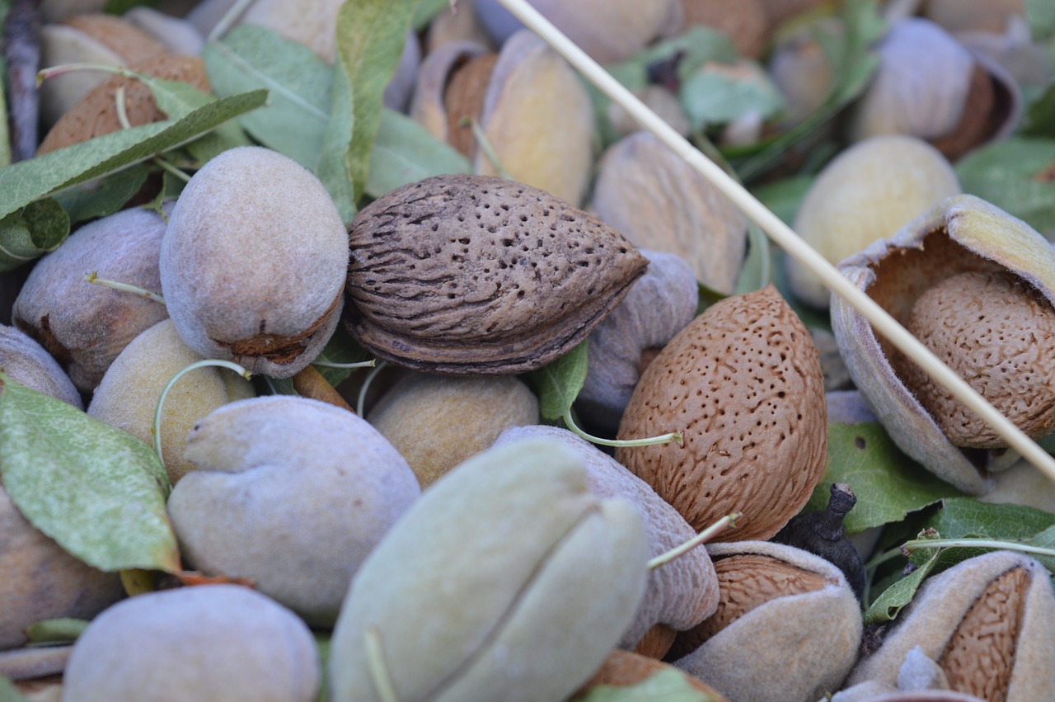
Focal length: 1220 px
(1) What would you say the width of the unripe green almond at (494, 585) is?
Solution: approximately 3.1 cm
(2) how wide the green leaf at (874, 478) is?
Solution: approximately 1.8 cm
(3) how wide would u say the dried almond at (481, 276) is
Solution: approximately 2.3 cm
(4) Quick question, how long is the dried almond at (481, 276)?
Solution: approximately 3.4 cm
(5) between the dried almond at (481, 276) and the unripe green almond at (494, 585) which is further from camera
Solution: the dried almond
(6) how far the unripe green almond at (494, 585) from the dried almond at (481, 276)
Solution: approximately 4.3 cm
